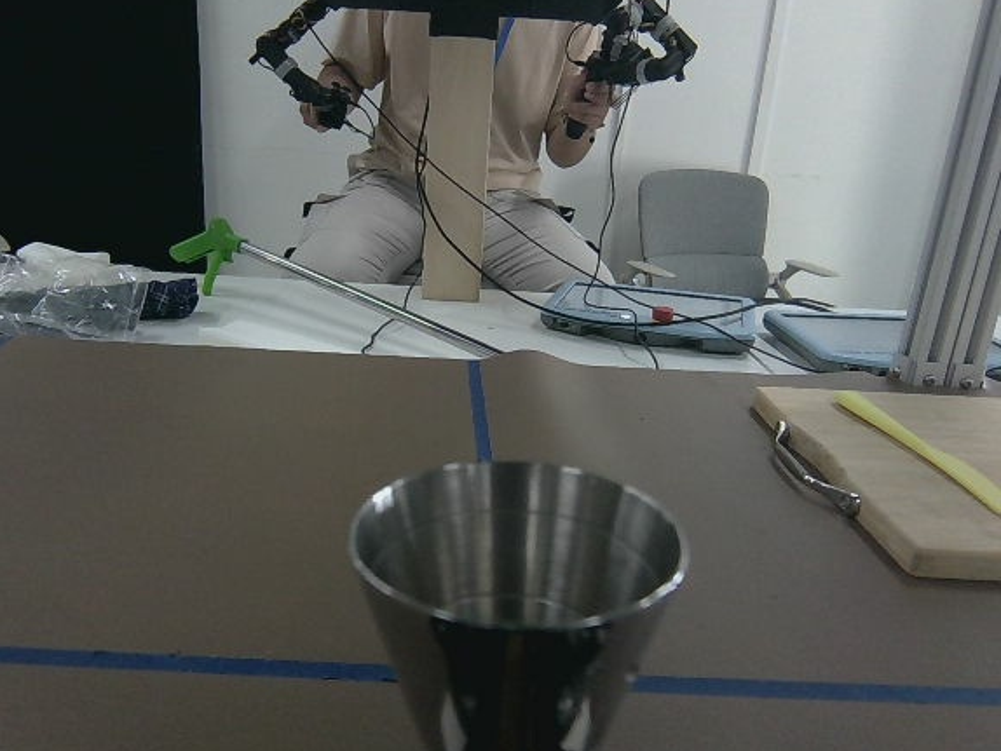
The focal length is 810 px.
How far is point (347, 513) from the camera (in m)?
0.444
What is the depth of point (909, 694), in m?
0.329
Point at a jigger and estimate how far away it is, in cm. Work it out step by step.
Location: (522, 664)
Opposite edges: (377, 623), (656, 623)
Apparent size = 656 - 377 = 279 px
Physical size ≈ 6.6 cm
Depth = focal length × physical size / apparent size = 810 × 6.6 / 279 = 19.2 cm
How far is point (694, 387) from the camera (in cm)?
66.4
